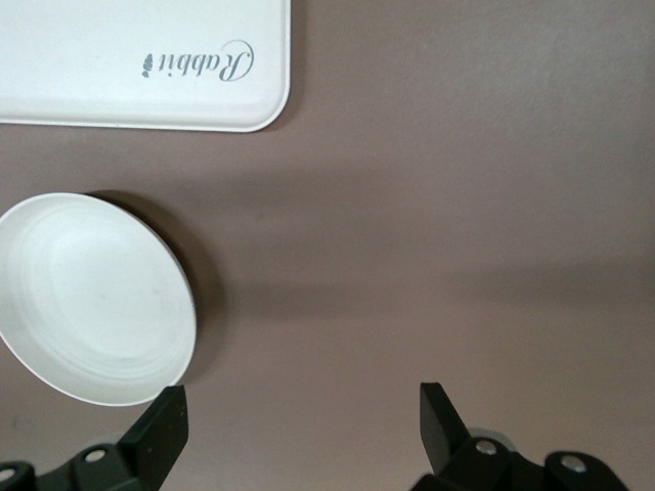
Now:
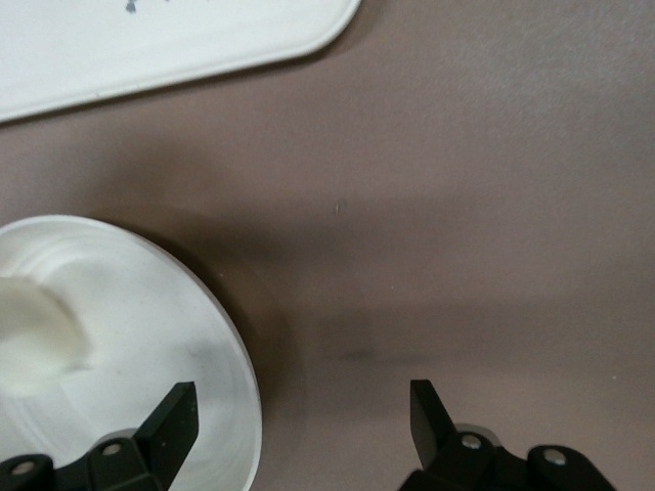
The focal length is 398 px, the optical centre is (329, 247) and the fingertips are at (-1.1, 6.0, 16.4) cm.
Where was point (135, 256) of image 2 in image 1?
[124, 225]
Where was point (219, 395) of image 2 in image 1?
[169, 318]
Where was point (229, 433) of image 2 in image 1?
[173, 342]
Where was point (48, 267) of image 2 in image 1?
[56, 226]
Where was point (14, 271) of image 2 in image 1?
[31, 227]
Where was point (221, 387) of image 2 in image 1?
[172, 313]
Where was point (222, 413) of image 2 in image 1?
[170, 329]
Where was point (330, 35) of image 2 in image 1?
[265, 124]
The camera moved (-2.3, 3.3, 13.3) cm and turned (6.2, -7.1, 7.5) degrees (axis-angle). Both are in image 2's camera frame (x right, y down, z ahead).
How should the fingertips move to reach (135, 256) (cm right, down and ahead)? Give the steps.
Same point in image 1: (124, 225)
Lens distortion: small
Corrected for the turn = (124, 225) rotated by (-6.2, 7.1, -7.5) degrees = (184, 291)
Parallax in x = 184 − 135 = 49 px
Pixels from centre = 184 − 329 = -145 px
Depth = (focal length × move right − pixels from centre × move ahead) ÷ parallax = (398 × (-2.3) − (-145) × 13.3) ÷ 49 = (-915.4 − (-1928.5)) ÷ 49 = 1013.1 ÷ 49 = 20.7 cm
Right of the camera ≈ -10.3 cm
Down from the camera ≈ 0.5 cm
Offset = (right, down, depth) − fingertips = (-10.3, 0.5, 20.7) − (-1.1, 6.0, 16.4) = (-9.2, -5.5, 4.3) cm
If I closed now, would that point be between the fingertips? no
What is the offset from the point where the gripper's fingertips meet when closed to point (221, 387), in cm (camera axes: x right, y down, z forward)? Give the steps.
Same point in image 1: (172, 313)
Lens distortion: small
Corrected for the turn = (172, 313) rotated by (-6.2, 7.1, -7.5) degrees = (236, 371)
Parallax in y = 371 − 387 = -16 px
Pixels from centre = 371 − 247 = 124 px
Depth = (focal length × move down − pixels from centre × move ahead) ÷ parallax = (398 × 3.3 − 124 × 13.3) ÷ (-16) = (1313.4 − 1649.2) ÷ (-16) = -335.8 ÷ (-16) = 21.0 cm
Right of the camera = (x − centre x) × depth ÷ focal length = (221 − 329) × 21.0 ÷ 398 = -5.7 cm
Down from the camera = (y − centre y) × depth ÷ focal length = (387 − 247) × 21.0 ÷ 398 = 7.4 cm
Offset = (right, down, depth) − fingertips = (-5.7, 7.4, 21.0) − (-1.1, 6.0, 16.4) = (-4.6, 1.4, 4.6) cm
If I closed now, would that point be between the fingertips? no
